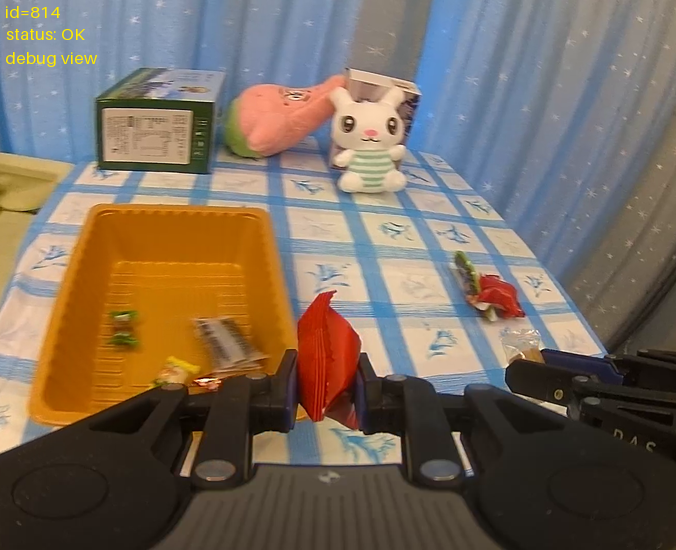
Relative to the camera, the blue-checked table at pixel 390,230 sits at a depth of 594 mm.
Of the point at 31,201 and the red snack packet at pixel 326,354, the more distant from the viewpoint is the point at 31,201.
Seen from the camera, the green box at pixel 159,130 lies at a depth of 536 mm.
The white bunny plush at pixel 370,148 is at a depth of 618 mm.
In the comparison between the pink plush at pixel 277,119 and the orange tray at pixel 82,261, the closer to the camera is the orange tray.
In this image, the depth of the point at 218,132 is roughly 672 mm.
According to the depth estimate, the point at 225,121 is 656 mm from the camera.
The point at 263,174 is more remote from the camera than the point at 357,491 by 587 mm.
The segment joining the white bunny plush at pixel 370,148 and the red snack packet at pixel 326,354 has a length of 550 mm.
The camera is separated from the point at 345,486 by 58 mm.
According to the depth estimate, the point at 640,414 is 109 mm from the camera.
